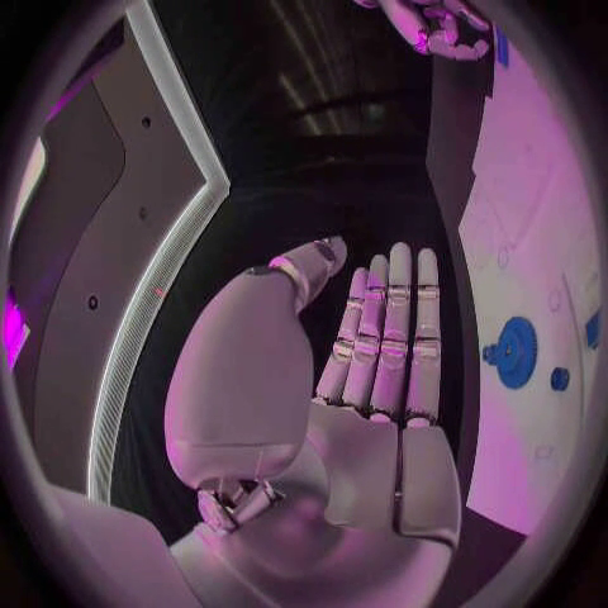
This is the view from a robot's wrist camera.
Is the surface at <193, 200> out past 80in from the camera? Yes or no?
No
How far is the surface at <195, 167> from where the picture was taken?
Close to 1270mm.
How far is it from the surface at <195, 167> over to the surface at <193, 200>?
roughly 268mm
